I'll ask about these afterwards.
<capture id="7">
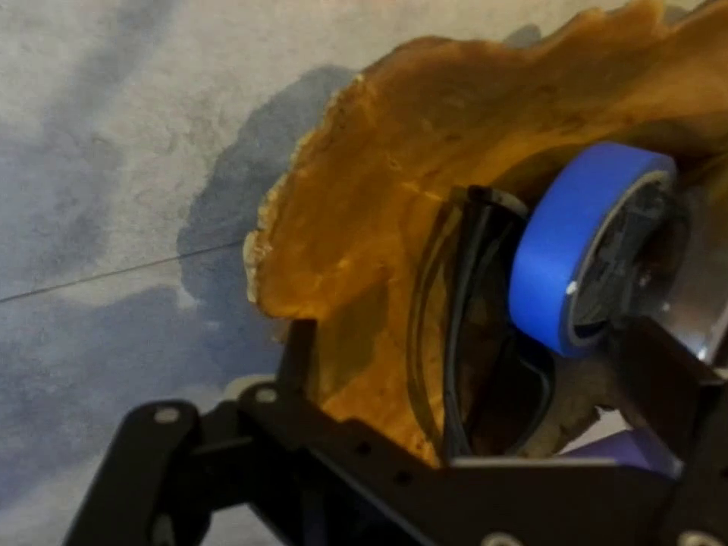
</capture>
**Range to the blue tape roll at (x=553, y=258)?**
About 216 mm

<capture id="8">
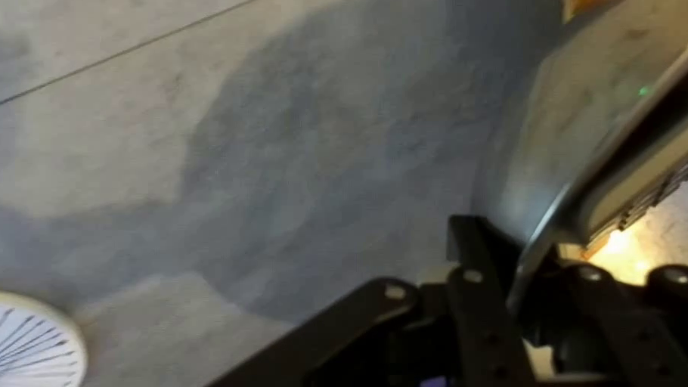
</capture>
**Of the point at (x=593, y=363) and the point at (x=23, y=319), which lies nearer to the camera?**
The point at (x=593, y=363)

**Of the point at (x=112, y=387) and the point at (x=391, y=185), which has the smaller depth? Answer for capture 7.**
The point at (x=391, y=185)

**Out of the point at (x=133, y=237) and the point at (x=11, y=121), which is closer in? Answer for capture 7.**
The point at (x=11, y=121)

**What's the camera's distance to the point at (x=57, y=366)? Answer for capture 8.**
About 300 mm

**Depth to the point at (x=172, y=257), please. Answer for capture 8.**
About 291 mm

